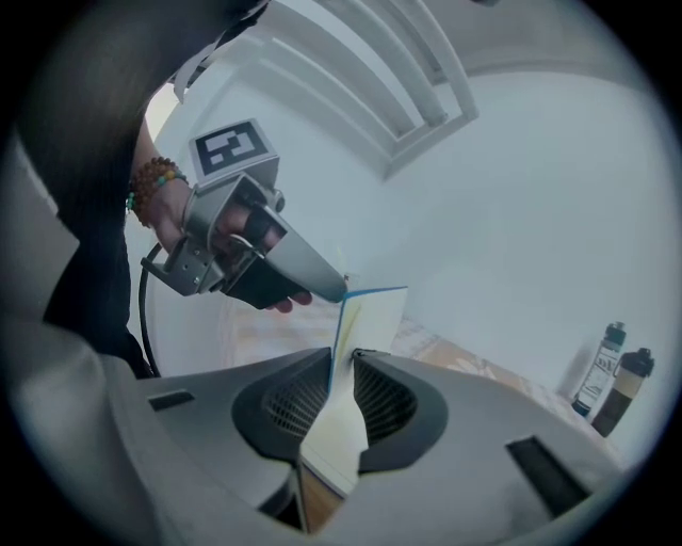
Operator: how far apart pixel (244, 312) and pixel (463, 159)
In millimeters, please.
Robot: 1013mm
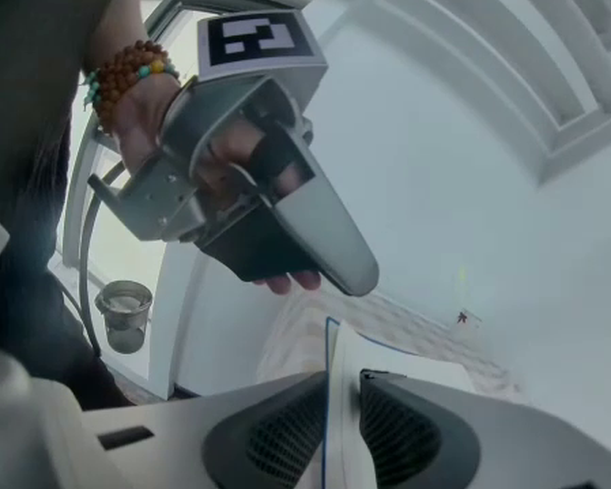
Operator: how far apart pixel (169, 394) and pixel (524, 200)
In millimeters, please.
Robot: 1562mm
